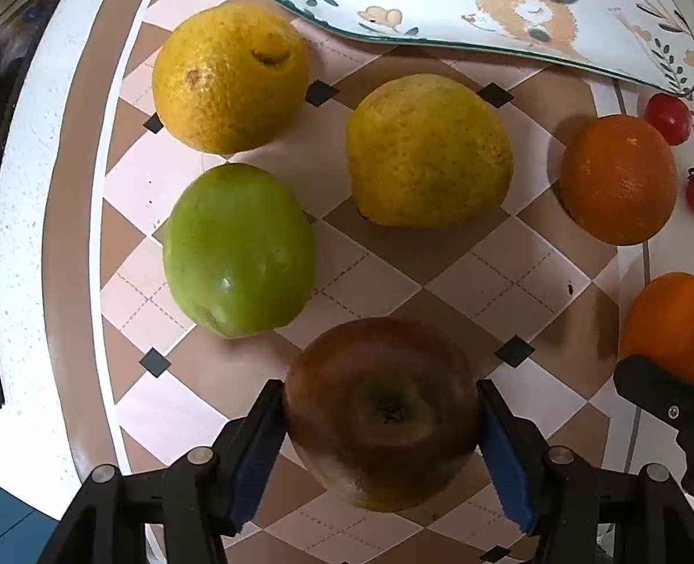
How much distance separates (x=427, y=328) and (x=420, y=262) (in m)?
0.048

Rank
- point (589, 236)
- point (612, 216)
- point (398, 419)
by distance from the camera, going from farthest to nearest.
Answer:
point (589, 236)
point (612, 216)
point (398, 419)

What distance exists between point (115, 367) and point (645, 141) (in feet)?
0.835

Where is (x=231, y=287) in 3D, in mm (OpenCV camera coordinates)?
(-34, 1, 100)

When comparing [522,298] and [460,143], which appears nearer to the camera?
[460,143]

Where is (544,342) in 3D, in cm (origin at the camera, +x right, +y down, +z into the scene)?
(8.8, 2.7, 13.8)

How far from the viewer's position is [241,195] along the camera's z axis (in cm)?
10.5

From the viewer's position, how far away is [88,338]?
0.151 meters

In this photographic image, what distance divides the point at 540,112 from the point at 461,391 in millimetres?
138

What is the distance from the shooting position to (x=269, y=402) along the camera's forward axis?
98mm

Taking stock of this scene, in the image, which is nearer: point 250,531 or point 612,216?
point 612,216

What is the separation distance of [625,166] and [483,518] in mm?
171

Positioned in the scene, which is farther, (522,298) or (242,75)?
(522,298)

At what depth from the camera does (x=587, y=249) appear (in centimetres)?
13.7

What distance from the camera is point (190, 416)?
14.8 centimetres

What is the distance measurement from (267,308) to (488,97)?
0.135 meters

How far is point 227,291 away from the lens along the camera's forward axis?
0.100m

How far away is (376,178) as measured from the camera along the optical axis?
0.099 meters

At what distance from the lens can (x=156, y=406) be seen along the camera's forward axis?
14.9 centimetres

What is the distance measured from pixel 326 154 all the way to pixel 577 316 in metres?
0.135

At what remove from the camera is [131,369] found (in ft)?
0.491

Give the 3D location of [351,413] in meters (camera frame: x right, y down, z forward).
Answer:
(0.001, 0.032, 0.082)

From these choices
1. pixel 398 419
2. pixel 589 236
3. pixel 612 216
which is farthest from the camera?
pixel 589 236
